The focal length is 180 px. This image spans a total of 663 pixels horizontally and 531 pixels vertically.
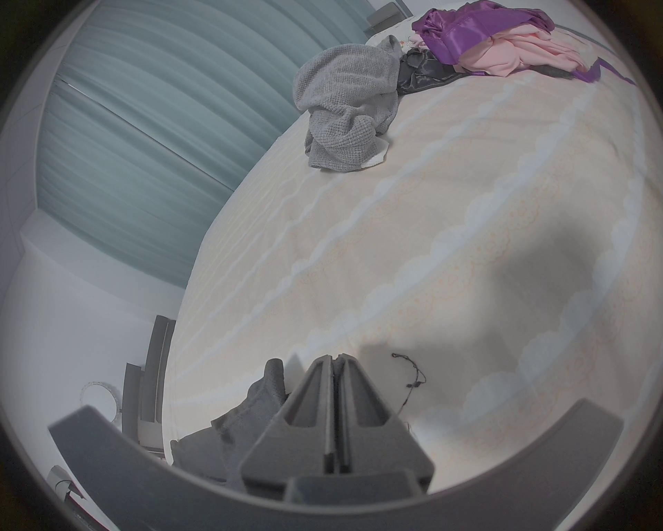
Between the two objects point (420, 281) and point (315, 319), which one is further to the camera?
point (315, 319)

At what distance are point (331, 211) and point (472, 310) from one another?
152 millimetres

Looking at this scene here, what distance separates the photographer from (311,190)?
0.764 feet

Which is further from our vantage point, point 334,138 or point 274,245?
point 274,245

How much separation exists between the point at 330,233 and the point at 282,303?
0.08 metres

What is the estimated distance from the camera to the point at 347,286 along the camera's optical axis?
0.430 feet

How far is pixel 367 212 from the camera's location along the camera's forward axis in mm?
148

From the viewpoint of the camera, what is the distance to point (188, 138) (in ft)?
3.00

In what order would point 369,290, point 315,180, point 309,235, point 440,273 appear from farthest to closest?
point 315,180 > point 309,235 > point 369,290 > point 440,273

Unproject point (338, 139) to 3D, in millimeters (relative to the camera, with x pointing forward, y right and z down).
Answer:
(152, 7, -123)

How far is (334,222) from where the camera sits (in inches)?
6.76

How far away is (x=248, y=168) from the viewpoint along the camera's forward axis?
1.20 m

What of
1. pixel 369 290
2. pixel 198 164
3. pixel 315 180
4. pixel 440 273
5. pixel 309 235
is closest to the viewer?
pixel 440 273

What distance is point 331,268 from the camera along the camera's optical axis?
149 millimetres

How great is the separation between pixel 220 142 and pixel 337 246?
1468 millimetres

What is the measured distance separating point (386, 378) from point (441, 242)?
3.35 inches

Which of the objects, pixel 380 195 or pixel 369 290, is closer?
pixel 369 290

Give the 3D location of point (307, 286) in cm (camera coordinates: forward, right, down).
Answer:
(16.0, -2.2, 1.8)

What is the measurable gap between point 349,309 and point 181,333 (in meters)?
0.72

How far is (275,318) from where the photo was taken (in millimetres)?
173

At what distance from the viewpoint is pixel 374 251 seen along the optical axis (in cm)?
12.8

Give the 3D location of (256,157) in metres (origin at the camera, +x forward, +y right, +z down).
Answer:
(1.158, -0.560, -0.810)

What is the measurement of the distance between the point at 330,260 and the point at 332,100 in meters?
0.17
